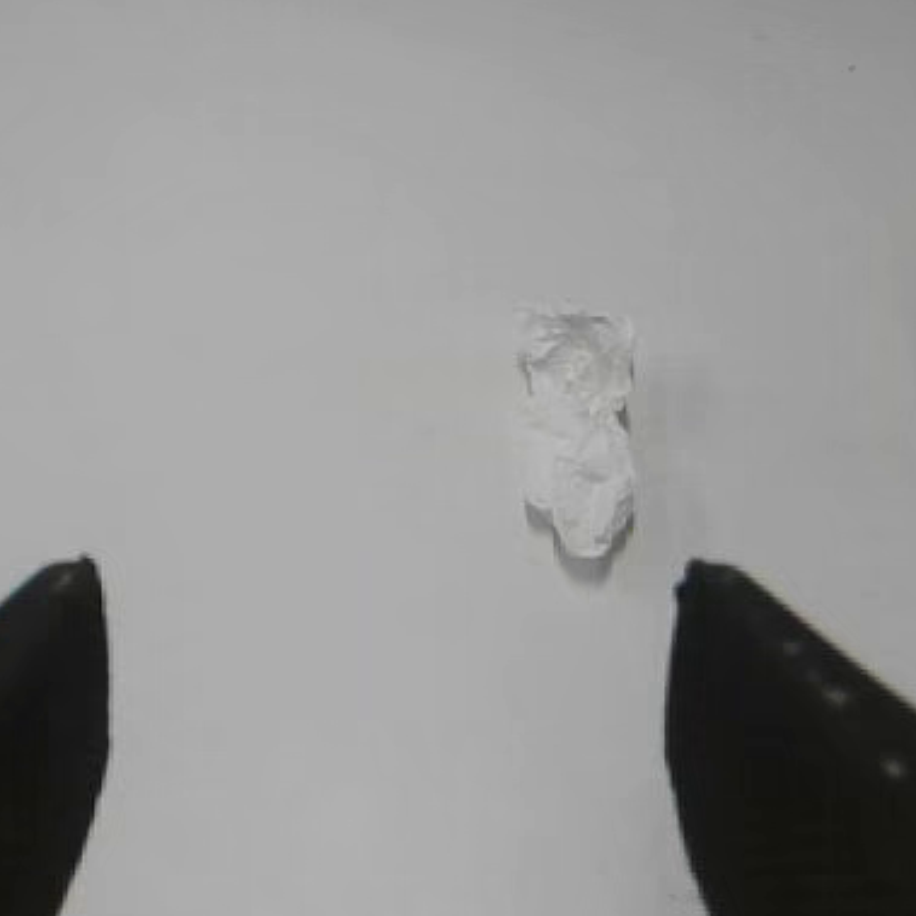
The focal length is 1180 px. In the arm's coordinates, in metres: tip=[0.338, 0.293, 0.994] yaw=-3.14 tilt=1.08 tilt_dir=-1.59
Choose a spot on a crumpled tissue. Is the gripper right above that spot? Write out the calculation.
Crumpled tissue: pixel (578, 426)
Spot straight below the gripper: below the picture
Offset right in the picture ≈ 0.078 m
Offset up in the picture ≈ 0.196 m
Picture right, in the arm's axes = (cos(yaw), sin(yaw)) = (cos(-3.14), sin(-3.14)) = (-1.000, -0.002)
Picture up, in the arm's axes = (-sin(yaw), cos(yaw)) = (0.002, -1.000)
Move = offset right · picture right + offset up · picture up = 0.078 · (-1.000, -0.002) + 0.196 · (0.002, -1.000) = (-0.078, -0.196) m
Goal = tip + move = (0.338, 0.293) + (-0.078, -0.196) = (0.260, 0.097) m
Length of the move = √((-0.078)² + (-0.196)²) = 0.211 m
Lined up (within 0.02 m)? 0.211 ≥ 0.02, so no
